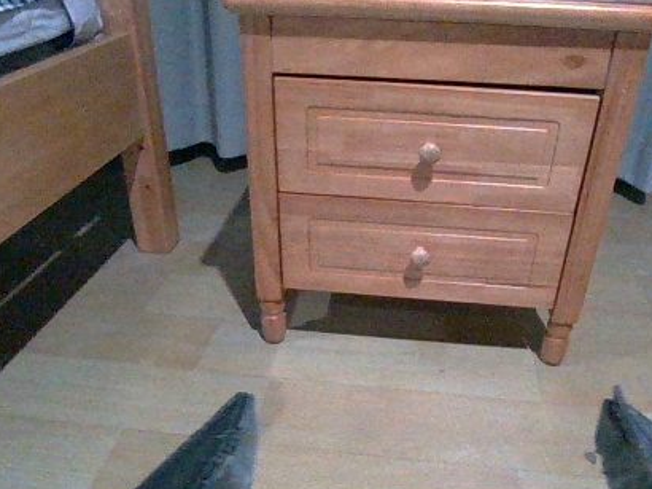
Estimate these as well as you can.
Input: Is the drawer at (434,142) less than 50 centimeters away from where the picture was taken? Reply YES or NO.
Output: NO
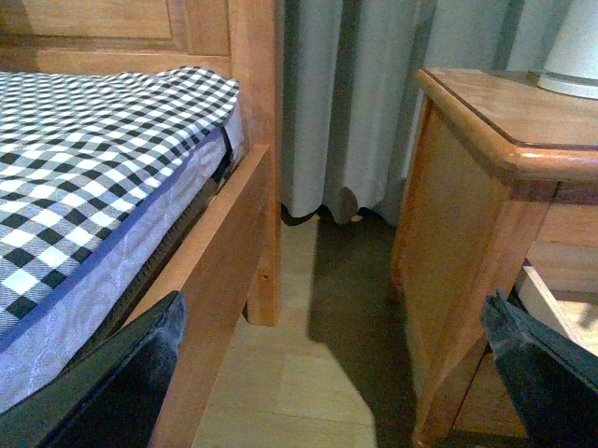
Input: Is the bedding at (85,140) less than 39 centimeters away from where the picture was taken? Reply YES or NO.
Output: YES
